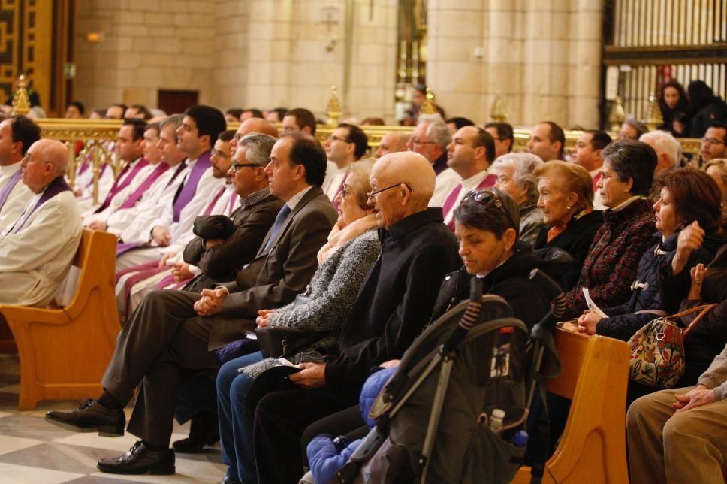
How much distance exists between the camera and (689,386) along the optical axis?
21.8 feet

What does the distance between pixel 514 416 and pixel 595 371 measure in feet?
1.37

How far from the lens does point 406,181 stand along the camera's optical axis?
22.2ft

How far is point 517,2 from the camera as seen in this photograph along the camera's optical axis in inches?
842

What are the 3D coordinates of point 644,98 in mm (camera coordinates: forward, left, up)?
(20947, -3195, 1634)

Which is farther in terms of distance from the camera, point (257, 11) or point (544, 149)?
point (257, 11)

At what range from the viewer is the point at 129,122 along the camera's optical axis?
14798mm

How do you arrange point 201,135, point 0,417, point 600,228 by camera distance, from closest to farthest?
point 600,228 → point 0,417 → point 201,135

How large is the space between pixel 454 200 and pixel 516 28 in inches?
408

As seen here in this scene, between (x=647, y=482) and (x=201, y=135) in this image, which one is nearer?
(x=647, y=482)

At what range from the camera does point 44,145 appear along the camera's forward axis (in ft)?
33.8

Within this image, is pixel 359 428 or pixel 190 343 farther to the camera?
pixel 190 343

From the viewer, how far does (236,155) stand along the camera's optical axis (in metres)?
9.16

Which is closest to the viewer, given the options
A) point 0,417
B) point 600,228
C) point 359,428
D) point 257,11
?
point 359,428

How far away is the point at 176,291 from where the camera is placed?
8420 millimetres

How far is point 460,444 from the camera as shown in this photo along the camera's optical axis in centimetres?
530

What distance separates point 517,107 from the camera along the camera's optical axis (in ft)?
71.0

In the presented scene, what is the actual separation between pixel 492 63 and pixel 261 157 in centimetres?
1283

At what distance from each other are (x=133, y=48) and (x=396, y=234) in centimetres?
2302

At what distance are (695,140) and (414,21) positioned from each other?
12.7 metres

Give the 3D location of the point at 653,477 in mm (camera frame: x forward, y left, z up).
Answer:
(6402, -1008, -817)

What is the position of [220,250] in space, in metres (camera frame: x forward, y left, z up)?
(8.79, 0.68, -0.04)

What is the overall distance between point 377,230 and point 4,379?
4.63 metres
